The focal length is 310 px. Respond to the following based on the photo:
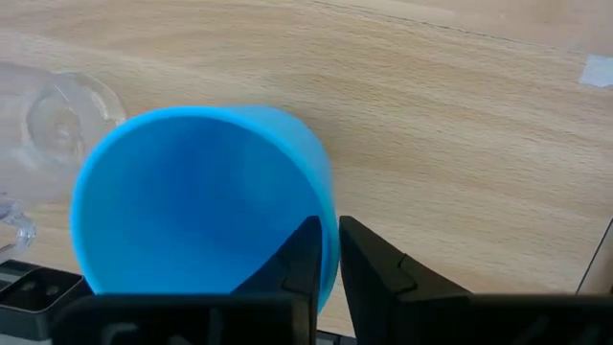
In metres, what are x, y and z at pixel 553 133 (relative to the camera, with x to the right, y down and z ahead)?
(0.133, -0.022, 0.164)

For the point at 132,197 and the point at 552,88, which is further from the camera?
the point at 552,88

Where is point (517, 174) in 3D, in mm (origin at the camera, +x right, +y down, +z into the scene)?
(118, 0, 170)

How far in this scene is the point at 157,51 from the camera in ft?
0.557

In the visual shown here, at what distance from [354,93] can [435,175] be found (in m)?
0.064

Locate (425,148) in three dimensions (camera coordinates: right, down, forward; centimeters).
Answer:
(6.7, -1.5, 17.0)

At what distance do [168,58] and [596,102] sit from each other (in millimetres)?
228

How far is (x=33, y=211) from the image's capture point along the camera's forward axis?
20.3 cm

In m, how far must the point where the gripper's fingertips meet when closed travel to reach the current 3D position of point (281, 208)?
0.069

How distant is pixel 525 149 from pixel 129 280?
0.197 meters

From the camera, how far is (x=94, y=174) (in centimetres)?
9.2

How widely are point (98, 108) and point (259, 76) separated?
9.8 centimetres

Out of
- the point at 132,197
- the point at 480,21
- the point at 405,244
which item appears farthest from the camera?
the point at 405,244

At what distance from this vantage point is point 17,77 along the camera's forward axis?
0.592 feet

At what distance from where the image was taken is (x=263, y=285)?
0.199ft

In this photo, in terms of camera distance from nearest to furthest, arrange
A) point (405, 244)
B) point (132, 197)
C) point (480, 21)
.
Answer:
point (132, 197)
point (480, 21)
point (405, 244)

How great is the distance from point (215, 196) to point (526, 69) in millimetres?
175

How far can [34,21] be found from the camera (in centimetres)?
17.1

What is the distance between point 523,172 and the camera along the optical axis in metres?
0.170

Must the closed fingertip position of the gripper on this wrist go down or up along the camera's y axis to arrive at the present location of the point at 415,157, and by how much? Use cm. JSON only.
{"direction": "up", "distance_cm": 2.8}

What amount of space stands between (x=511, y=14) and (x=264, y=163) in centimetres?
14.6

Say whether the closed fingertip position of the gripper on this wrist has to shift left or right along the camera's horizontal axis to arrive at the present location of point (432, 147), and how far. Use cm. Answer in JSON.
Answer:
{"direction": "right", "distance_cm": 6.0}

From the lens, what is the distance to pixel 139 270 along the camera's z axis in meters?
0.112

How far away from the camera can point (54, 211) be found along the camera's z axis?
0.661 ft

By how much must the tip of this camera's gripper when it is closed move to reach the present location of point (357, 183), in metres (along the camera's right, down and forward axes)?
(0.020, -0.014, 0.068)

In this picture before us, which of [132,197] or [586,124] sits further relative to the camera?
[586,124]
